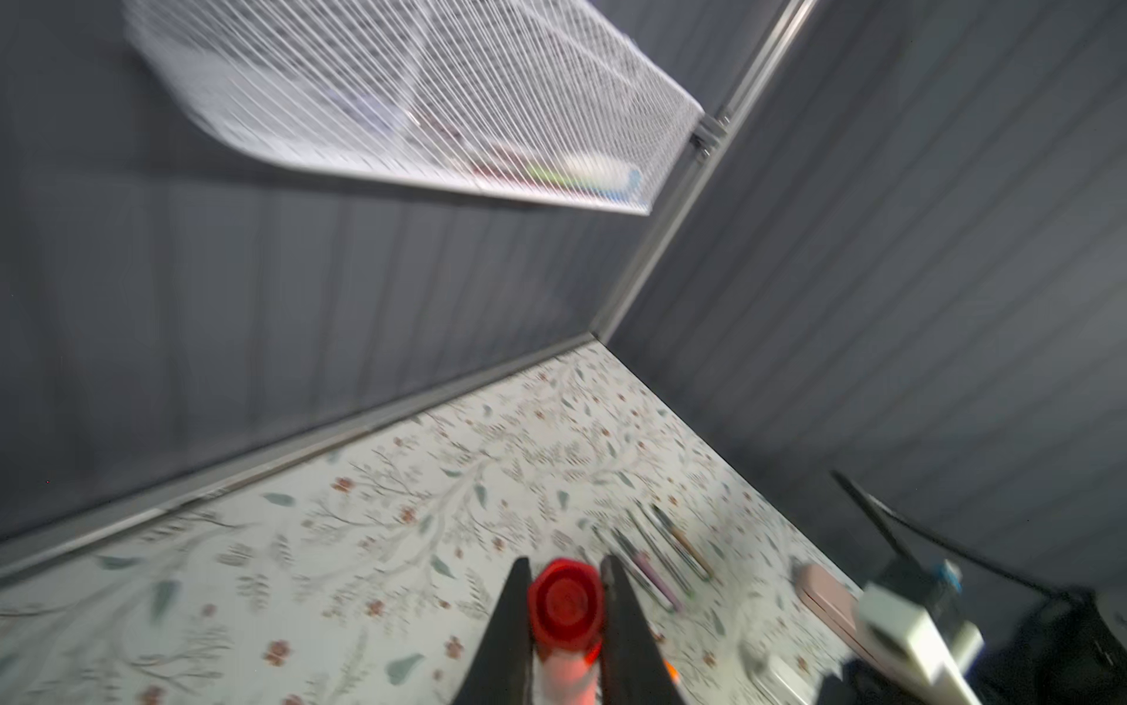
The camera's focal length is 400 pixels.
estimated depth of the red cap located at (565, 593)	80 mm
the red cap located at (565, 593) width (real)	15 mm
